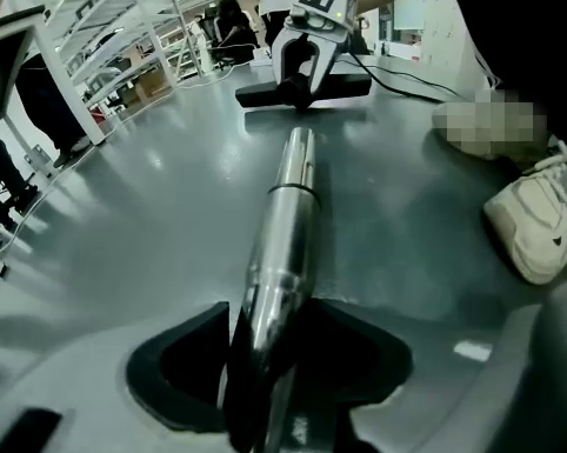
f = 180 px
Can you tell if point <217, 184> is closer to the camera than point <355, 81>? Return a boolean.

true

Does point <355, 151> fall at a range of less than 10cm from the camera? Return a boolean.

false

what depth is point <380, 150> at
Answer in centimeters. Digits only.

22.0

Of point <186, 151> and point <359, 284>, is the latter farther from the camera? Return a boolean.

false

How far into the scene is point <351, 277>, counting from the camera in centimeters? Digits only.

13.6

